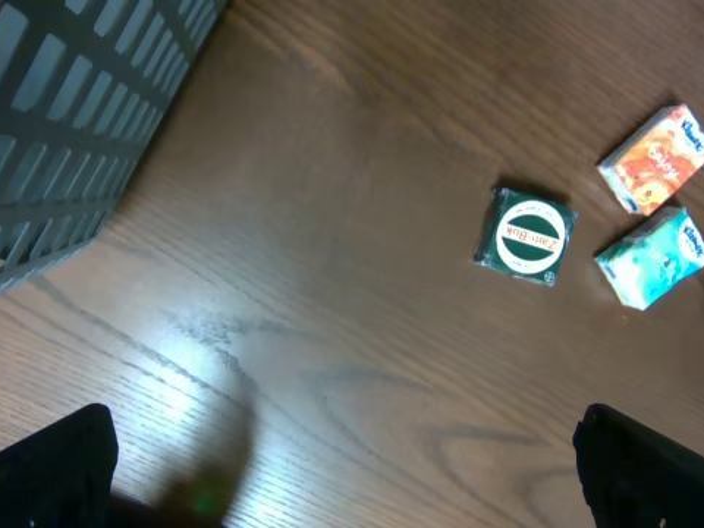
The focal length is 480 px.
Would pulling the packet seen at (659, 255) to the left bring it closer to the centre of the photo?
yes
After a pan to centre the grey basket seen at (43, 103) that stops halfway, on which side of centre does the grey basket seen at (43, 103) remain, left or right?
left
